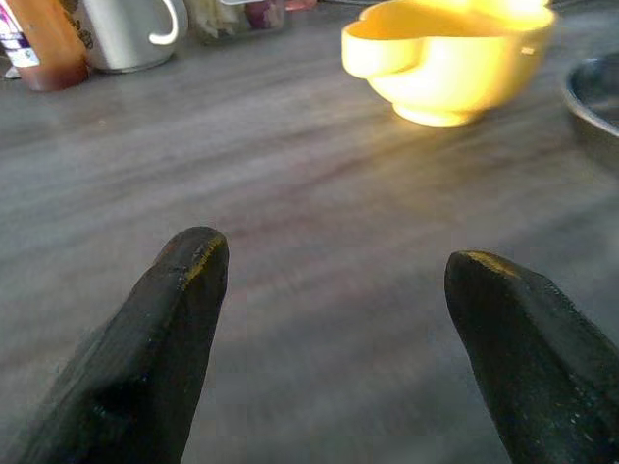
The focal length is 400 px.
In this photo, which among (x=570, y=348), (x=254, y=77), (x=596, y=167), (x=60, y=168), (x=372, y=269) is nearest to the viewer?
(x=570, y=348)

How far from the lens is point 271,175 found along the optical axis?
0.196 meters

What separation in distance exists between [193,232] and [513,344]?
0.072 m

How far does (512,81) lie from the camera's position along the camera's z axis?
19.8cm

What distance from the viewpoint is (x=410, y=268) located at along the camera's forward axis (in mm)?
144

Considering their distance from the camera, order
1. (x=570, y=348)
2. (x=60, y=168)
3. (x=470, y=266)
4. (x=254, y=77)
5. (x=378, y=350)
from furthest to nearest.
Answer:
(x=254, y=77)
(x=60, y=168)
(x=378, y=350)
(x=470, y=266)
(x=570, y=348)

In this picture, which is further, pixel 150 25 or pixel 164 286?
pixel 150 25

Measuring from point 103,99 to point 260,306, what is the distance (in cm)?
24.7

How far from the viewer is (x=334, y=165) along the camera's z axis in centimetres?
19.9

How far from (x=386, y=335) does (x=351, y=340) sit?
1.1 centimetres

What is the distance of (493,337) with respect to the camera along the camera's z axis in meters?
0.079

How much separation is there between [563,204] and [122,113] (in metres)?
0.270

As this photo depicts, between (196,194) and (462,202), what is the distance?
12.1 cm

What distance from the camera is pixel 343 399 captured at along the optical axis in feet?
0.358

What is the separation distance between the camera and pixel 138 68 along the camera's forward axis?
1.124 feet

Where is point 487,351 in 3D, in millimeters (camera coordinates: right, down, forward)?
(37, 25, 81)

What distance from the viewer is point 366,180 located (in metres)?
0.188

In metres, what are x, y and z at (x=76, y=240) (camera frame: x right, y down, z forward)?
(-0.100, 0.004, 0.169)

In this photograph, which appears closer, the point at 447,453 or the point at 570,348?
the point at 570,348

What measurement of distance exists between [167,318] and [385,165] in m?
0.153

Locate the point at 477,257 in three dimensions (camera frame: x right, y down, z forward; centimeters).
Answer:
(3.9, 0.6, 9.2)

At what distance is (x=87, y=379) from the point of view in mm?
56
